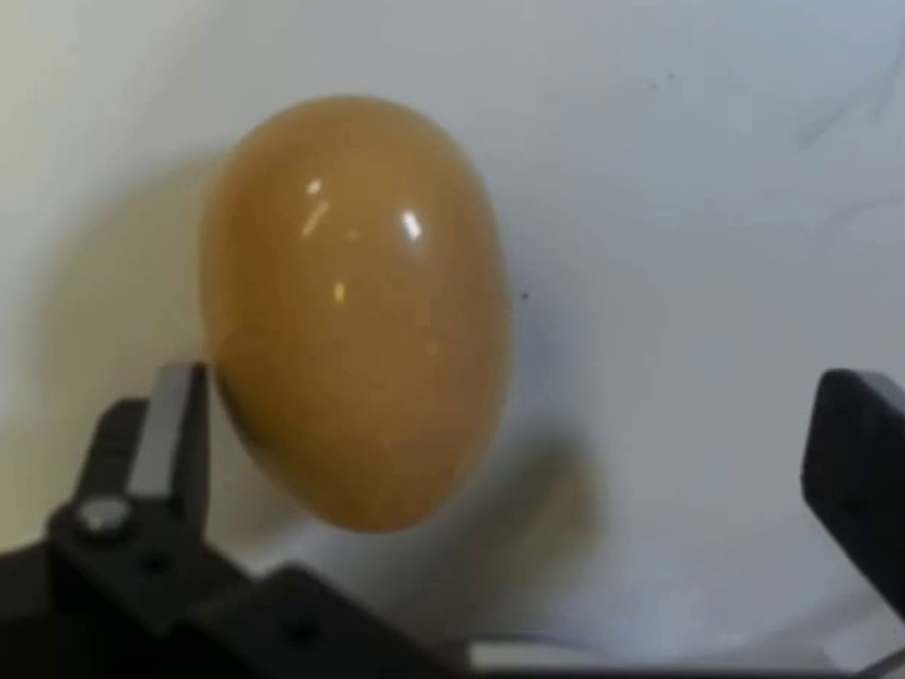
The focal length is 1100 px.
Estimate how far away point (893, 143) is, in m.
0.184
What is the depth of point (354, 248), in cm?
14.1
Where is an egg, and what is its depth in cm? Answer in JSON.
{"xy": [351, 247], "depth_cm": 14.1}
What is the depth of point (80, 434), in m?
0.183
